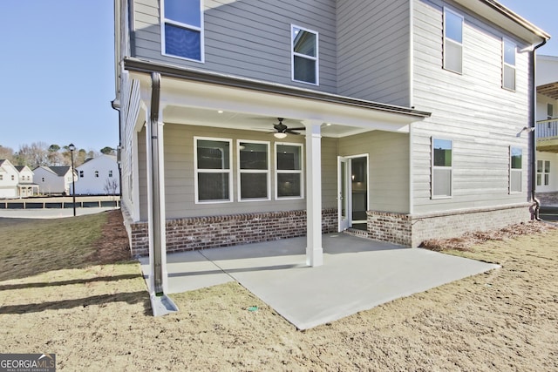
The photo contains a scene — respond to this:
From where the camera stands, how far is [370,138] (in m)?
7.61

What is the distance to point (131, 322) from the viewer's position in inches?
126

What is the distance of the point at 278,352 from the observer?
264 centimetres

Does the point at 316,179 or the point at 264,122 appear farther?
the point at 264,122

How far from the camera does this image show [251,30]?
7320 millimetres

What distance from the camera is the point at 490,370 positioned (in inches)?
92.7

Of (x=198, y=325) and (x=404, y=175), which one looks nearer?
(x=198, y=325)

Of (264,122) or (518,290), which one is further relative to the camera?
(264,122)

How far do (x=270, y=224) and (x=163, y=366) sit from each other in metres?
5.29

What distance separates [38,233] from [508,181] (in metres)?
16.3

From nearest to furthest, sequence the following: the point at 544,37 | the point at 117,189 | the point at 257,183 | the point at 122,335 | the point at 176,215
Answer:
the point at 122,335
the point at 176,215
the point at 257,183
the point at 544,37
the point at 117,189

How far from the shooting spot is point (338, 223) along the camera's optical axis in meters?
8.61

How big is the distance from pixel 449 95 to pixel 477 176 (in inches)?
104

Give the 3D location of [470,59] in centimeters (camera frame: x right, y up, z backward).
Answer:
(565, 373, -817)

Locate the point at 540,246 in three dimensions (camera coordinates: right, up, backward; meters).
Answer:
(6.43, -1.48, -6.79)

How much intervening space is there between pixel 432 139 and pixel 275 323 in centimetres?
637

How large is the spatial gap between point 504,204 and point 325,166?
624cm

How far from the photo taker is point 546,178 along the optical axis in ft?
53.5

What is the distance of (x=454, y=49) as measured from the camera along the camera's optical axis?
7848mm

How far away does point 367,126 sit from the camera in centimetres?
608

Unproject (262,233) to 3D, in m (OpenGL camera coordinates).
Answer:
(-0.44, -1.28, -7.51)

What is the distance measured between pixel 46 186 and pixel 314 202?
62.2m

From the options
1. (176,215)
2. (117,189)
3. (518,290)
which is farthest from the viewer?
(117,189)
